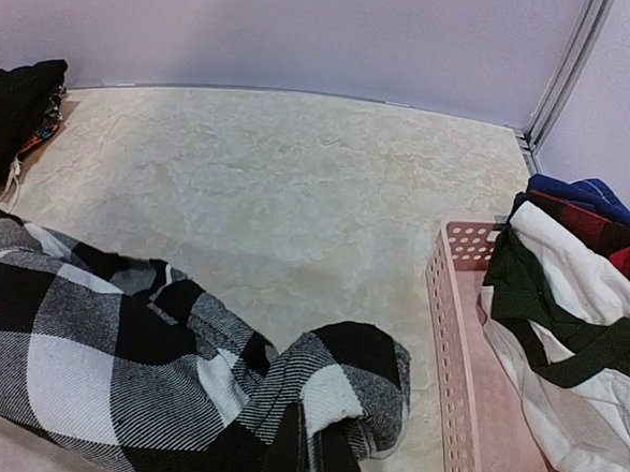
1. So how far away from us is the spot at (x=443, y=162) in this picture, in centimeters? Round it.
51 centimeters
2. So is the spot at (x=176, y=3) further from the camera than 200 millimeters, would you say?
Yes
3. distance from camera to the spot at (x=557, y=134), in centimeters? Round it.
53 centimeters
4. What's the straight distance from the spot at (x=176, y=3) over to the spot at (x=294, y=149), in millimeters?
319 millimeters
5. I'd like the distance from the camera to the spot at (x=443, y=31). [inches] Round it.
19 inches
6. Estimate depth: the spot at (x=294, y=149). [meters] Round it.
0.50 meters
